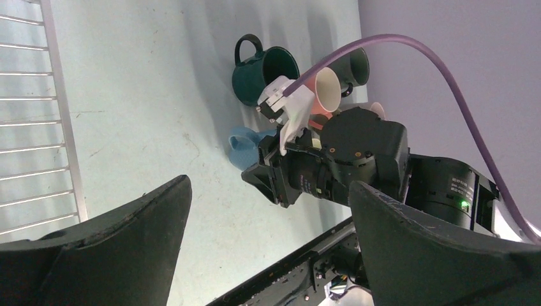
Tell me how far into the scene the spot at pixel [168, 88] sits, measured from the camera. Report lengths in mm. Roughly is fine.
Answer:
396 millimeters
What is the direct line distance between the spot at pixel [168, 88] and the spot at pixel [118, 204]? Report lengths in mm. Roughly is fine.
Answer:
172 millimeters
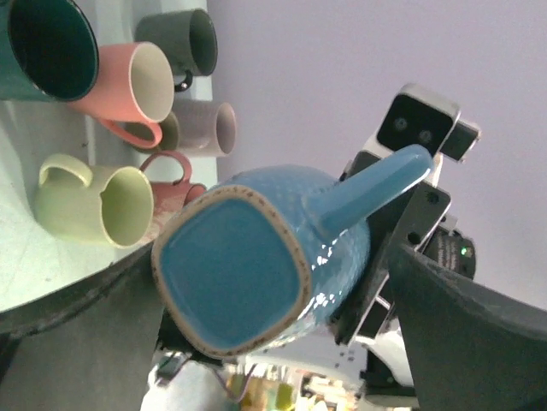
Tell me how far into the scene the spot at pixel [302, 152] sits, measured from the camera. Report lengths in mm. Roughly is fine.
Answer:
800 millimeters
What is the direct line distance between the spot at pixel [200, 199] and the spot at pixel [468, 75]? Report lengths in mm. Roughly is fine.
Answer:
718 millimeters
